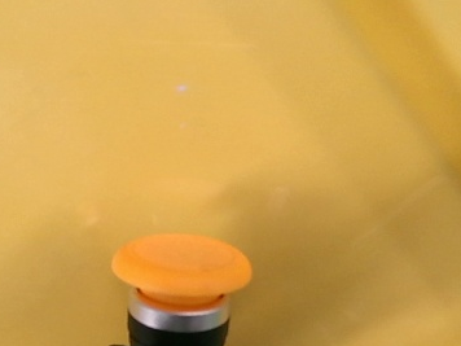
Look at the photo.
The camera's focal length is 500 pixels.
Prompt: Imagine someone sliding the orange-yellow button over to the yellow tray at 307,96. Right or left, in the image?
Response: right

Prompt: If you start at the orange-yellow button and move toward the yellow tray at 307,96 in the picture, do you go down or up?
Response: up

